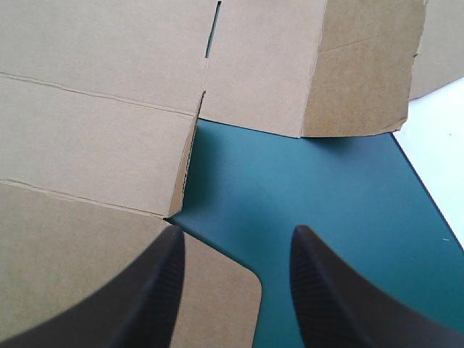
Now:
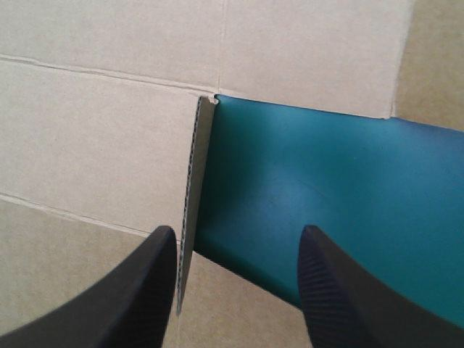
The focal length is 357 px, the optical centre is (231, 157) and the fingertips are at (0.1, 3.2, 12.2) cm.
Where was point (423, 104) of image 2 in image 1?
[318, 127]
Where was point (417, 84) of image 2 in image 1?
[315, 117]
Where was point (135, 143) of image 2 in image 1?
[135, 147]
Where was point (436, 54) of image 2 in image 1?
[323, 100]
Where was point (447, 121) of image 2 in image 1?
[329, 133]
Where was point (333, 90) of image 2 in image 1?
[269, 119]
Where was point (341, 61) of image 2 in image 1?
[273, 103]
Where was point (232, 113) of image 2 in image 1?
[205, 130]
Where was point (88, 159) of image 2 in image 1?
[92, 156]
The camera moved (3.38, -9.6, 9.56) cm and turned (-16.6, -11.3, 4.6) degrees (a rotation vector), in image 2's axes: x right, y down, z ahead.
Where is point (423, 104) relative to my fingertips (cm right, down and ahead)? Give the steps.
Match in image 1: (318, 127)
Lens distortion: small
With the camera's turn undone = (318, 127) rotated by (16.6, 11.3, -4.6) degrees = (400, -1)
Shift in y = -1 - 104 = -105 px
Pixels from centre = -1 - 157 = -158 px
Depth = (focal length · move down - pixels from centre · move ahead) / shift = (357 · (-9.6) - (-158) · 9.56) / (-105) = (-3427.2 - (-1510.48)) / (-105) = -1916.72 / (-105) = 18.3 cm
Right of the camera = (x - centre x) · depth / focal length = (423 - 231) · 18.3 / 357 = 9.8 cm
Down from the camera = (y - centre y) · depth / focal length = (104 - 157) · 18.3 / 357 = -2.7 cm
Offset = (right, down, depth) - fingertips = (9.8, -2.7, 18.3) - (0.1, 3.2, 12.2) = (9.7, -5.9, 6.1) cm
Between the fingers? no
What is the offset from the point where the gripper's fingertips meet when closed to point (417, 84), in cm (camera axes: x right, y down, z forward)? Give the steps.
Match in image 1: (315, 117)
Lens distortion: small
With the camera's turn undone = (315, 117) rotated by (16.6, 11.3, -4.6) degrees = (397, -13)
Shift in y = -13 - 84 = -97 px
Pixels from centre = -13 - 157 = -170 px
Depth = (focal length · move down - pixels from centre · move ahead) / shift = (357 · (-9.6) - (-170) · 9.56) / (-97) = (-3427.2 - (-1625.2)) / (-97) = -1802 / (-97) = 18.6 cm
Right of the camera = (x - centre x) · depth / focal length = (417 - 231) · 18.6 / 357 = 9.7 cm
Down from the camera = (y - centre y) · depth / focal length = (84 - 157) · 18.6 / 357 = -3.8 cm
Offset = (right, down, depth) - fingertips = (9.7, -3.8, 18.6) - (0.1, 3.2, 12.2) = (9.6, -7.0, 6.4) cm
Between the fingers? no
